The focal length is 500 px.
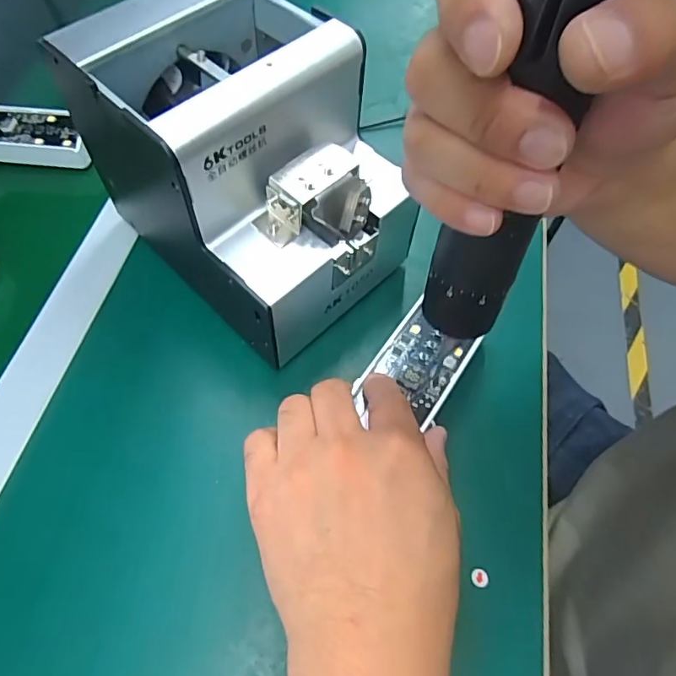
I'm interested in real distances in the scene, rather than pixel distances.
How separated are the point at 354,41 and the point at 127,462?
267 millimetres

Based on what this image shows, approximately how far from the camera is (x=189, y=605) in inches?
10.41

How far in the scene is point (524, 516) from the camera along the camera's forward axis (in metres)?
0.29

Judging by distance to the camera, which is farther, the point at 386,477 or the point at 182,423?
the point at 182,423

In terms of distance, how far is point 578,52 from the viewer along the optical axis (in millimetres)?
121

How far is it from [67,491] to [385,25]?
510mm

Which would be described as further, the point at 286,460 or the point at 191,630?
the point at 191,630

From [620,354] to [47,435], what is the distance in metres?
1.17

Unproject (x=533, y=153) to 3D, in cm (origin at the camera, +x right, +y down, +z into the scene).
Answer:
(5.7, -5.5, 14.9)

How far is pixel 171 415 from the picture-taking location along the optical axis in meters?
0.31

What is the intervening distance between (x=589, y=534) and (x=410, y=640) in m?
0.25

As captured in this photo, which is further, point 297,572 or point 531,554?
point 531,554

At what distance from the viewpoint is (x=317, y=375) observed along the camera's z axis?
32.7cm

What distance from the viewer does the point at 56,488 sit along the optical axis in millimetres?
281

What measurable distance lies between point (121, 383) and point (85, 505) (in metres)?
0.07

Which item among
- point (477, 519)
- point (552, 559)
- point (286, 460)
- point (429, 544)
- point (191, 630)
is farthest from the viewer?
point (552, 559)

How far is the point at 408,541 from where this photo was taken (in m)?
0.19

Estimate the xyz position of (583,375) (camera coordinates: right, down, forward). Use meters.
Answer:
(0.537, 0.077, 1.159)

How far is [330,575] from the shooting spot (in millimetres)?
191

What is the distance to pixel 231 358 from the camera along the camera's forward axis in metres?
0.33

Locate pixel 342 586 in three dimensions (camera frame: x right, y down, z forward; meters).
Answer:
(0.000, 0.089, 0.188)

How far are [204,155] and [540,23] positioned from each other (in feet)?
0.48

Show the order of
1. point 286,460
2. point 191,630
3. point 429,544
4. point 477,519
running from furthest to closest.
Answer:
1. point 477,519
2. point 191,630
3. point 286,460
4. point 429,544
